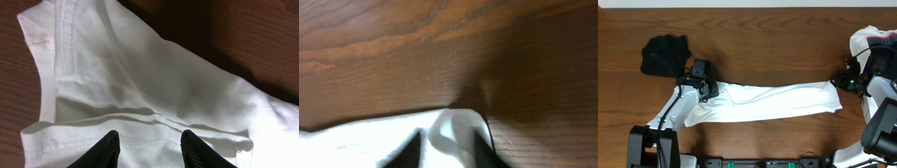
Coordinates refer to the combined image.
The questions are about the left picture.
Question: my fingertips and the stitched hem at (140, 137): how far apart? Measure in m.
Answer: 0.038 metres

